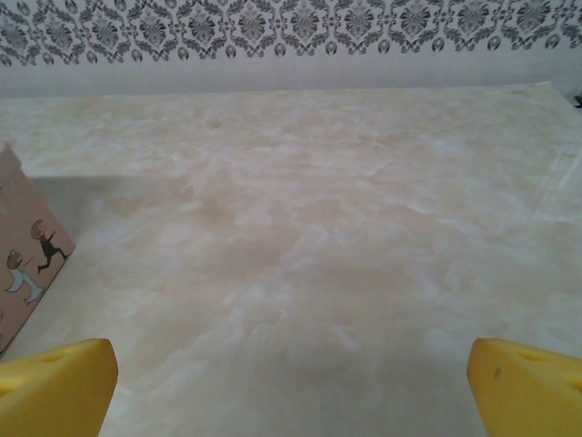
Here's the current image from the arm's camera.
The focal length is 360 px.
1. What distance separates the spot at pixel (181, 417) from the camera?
About 17.1 centimeters.
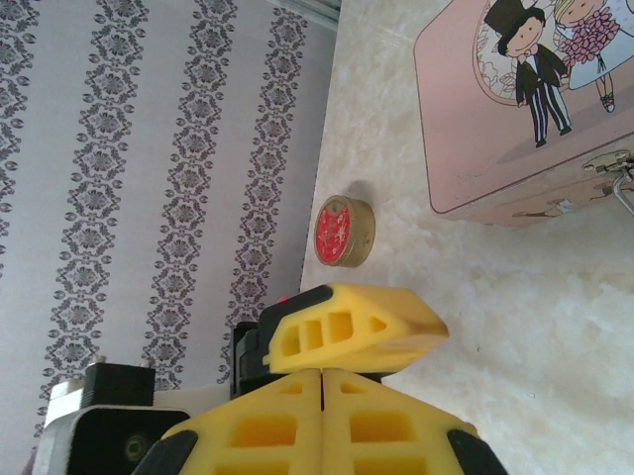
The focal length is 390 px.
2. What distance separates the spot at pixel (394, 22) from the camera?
About 53.5 centimeters.
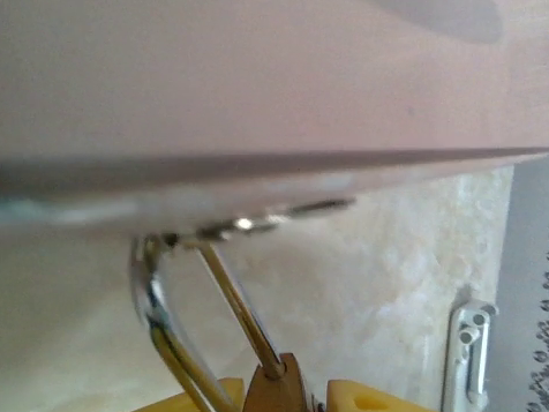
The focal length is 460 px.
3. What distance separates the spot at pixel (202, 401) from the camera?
About 6.3 centimeters.
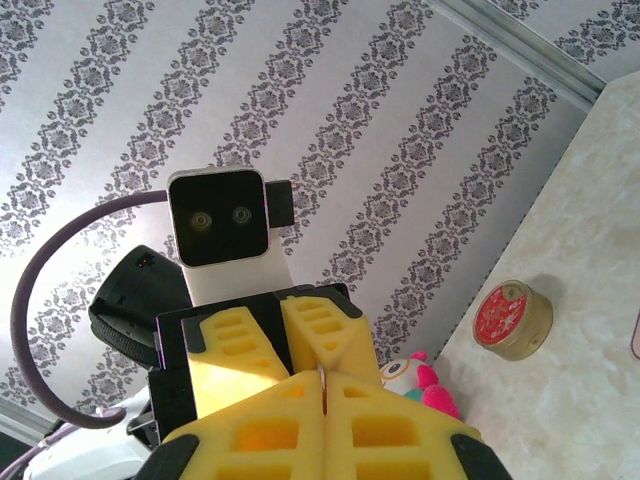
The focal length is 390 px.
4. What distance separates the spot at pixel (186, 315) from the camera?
About 17.0 centimeters.
